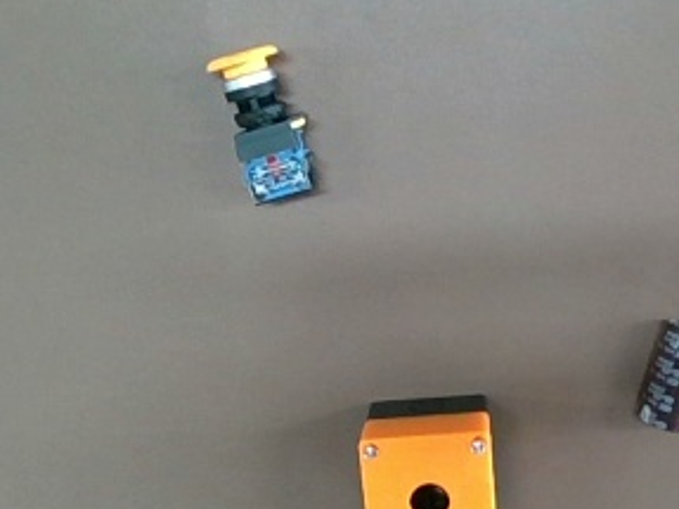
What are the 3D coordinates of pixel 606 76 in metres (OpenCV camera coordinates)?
(0.149, -0.099, 0.498)

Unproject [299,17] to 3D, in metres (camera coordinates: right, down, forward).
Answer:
(-0.020, -0.128, 0.515)

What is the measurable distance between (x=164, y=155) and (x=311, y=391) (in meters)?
0.16

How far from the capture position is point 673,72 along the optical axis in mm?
492

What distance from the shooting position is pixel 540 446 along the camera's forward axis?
21.48 inches

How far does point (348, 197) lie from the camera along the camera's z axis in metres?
0.53

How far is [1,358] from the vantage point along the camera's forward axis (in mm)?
577

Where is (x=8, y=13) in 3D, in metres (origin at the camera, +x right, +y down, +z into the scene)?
(-0.175, -0.129, 0.536)

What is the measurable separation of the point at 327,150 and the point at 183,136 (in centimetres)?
8.0

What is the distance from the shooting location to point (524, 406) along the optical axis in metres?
0.54

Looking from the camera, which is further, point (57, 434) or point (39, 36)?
point (57, 434)

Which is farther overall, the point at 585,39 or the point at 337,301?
the point at 337,301

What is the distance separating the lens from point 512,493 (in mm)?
554

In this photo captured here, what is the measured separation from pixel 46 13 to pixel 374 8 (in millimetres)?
178

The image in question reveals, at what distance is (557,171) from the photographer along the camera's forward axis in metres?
0.51

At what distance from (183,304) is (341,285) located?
0.306ft

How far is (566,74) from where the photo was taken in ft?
1.64

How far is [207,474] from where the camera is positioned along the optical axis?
0.58 m

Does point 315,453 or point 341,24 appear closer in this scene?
point 341,24

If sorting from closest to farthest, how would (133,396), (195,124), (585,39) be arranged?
(585,39)
(195,124)
(133,396)

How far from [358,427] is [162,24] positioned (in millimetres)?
254

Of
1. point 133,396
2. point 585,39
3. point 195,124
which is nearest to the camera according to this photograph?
point 585,39

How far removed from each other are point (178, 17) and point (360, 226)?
149 millimetres
